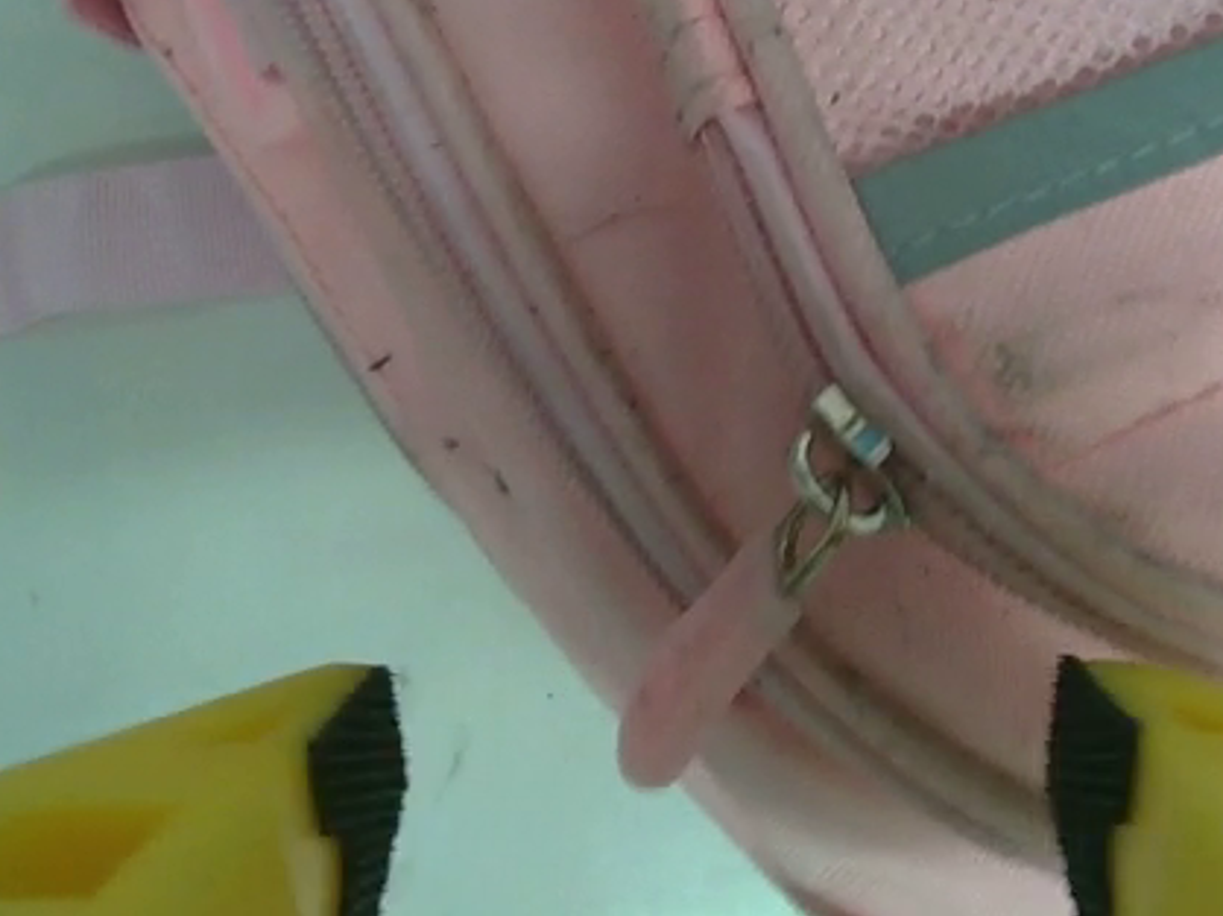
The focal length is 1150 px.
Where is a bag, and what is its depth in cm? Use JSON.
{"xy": [934, 121], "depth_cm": 9.7}
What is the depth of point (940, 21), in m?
0.097
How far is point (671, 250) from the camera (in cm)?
11.4
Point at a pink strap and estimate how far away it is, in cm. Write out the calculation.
Pixel: (130, 235)
Endpoints: (62, 177), (84, 312)
Apparent size = √((84 - 62)² + (312 - 177)²) = 137 px
Physical size ≈ 2.5 cm
Depth = focal length · physical size / apparent size = 1150 · 2.5 / 137 = 21.0 cm
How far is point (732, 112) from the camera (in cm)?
9.2
